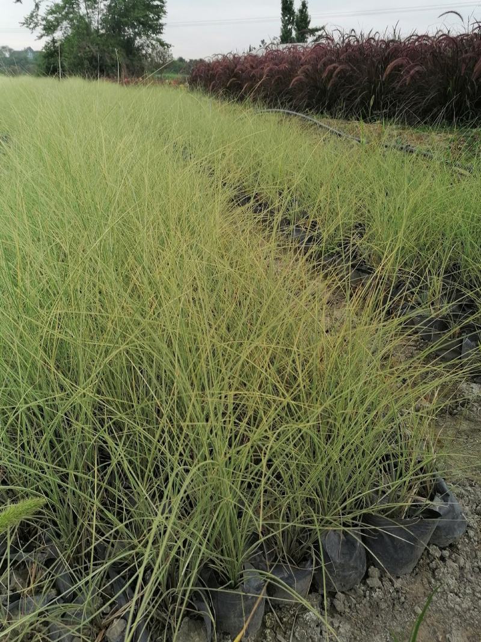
check: width of the black plastic nursery pot at [399, 540] < 0.09 metres? Return a boolean.
Answer: false
